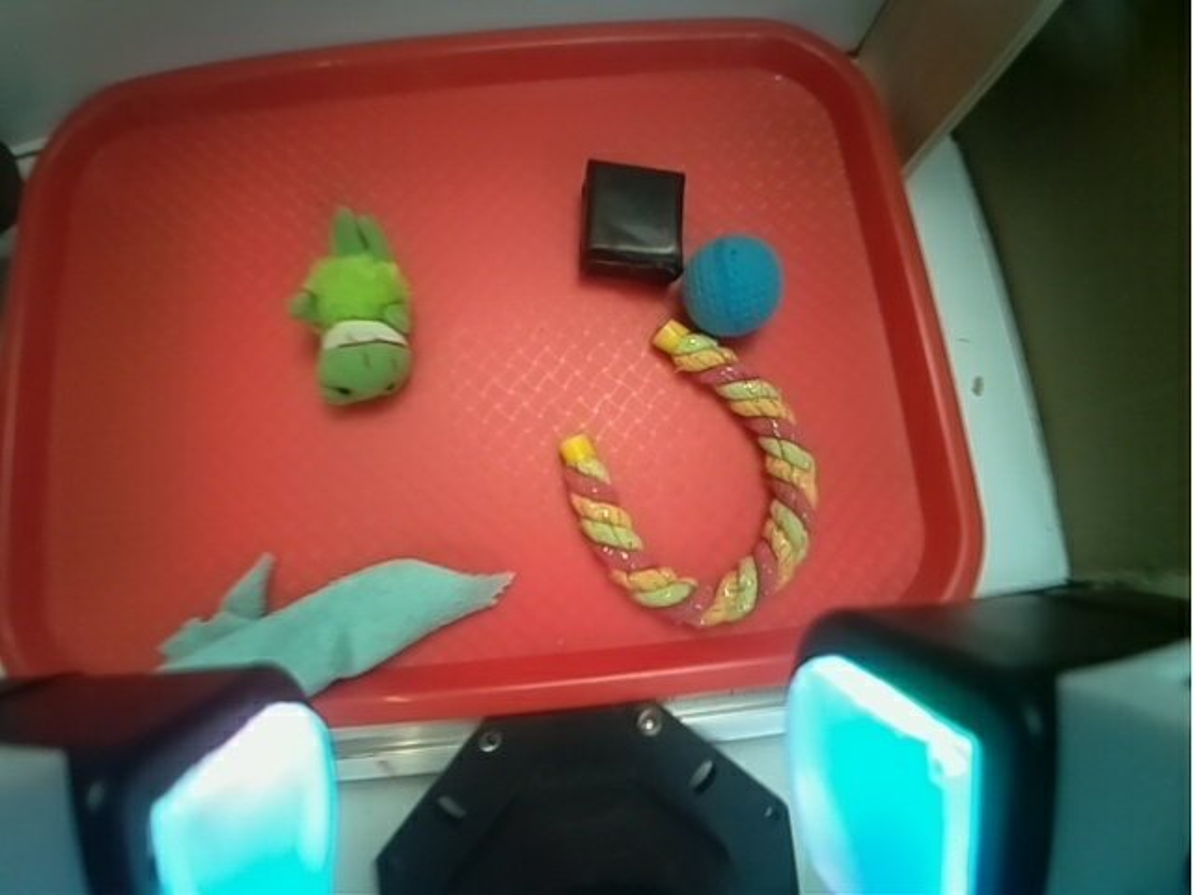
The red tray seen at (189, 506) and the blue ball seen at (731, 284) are 241 millimetres apart.
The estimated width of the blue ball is 40 millimetres.
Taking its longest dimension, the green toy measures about 66 millimetres.
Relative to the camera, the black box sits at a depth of 257 millimetres.
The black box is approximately 43 millimetres in width.
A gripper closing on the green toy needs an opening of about 43 millimetres.
